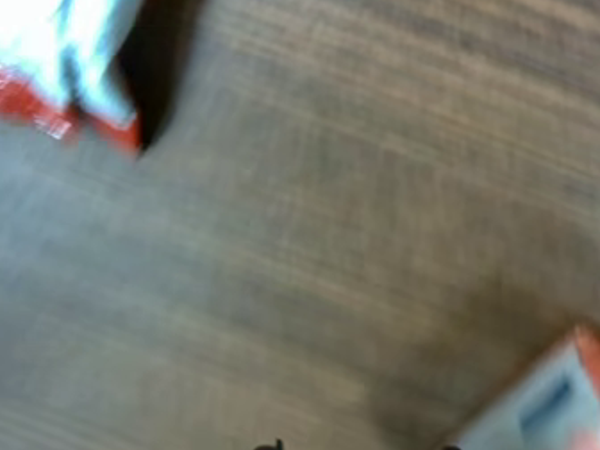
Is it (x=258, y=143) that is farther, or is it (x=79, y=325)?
(x=79, y=325)

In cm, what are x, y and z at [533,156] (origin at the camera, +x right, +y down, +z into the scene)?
(3.6, -1.1, 8.8)

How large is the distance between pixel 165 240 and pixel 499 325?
6.4 centimetres

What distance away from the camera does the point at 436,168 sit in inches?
3.64

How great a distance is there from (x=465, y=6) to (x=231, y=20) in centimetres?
3.5

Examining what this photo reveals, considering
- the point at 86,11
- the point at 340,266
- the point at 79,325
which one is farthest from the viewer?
the point at 79,325

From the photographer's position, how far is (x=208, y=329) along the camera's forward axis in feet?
0.39

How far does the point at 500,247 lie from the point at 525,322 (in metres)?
0.02

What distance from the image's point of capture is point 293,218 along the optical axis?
103 millimetres

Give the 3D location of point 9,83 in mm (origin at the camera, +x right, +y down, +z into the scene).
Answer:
(-44, -22, 95)

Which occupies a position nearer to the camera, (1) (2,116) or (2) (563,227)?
(2) (563,227)

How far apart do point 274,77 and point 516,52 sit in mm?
37

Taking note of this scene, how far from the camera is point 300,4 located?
8.8 cm

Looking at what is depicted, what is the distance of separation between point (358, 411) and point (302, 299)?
1.12 inches

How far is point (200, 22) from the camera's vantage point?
0.09 meters

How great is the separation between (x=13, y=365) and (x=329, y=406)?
0.07 meters

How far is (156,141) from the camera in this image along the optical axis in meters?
0.10

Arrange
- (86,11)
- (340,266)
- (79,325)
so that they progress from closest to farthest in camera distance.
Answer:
(86,11)
(340,266)
(79,325)

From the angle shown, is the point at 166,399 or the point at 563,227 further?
the point at 166,399

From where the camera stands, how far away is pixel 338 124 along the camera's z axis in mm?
94

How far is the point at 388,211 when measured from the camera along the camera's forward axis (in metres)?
0.10

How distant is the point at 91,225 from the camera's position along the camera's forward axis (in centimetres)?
11.6

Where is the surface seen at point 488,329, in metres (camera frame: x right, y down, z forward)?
(0.034, 0.019, 0.102)
